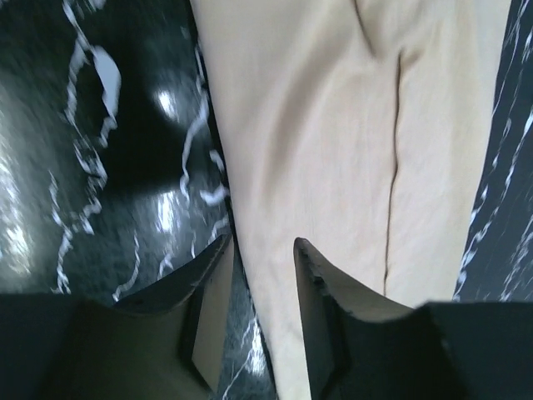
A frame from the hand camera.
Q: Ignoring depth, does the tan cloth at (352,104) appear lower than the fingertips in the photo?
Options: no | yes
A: no
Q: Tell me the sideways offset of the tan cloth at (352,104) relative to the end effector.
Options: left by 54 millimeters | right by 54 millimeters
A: right by 54 millimeters
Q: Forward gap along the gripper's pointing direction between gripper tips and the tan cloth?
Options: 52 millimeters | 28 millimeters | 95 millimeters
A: 95 millimeters
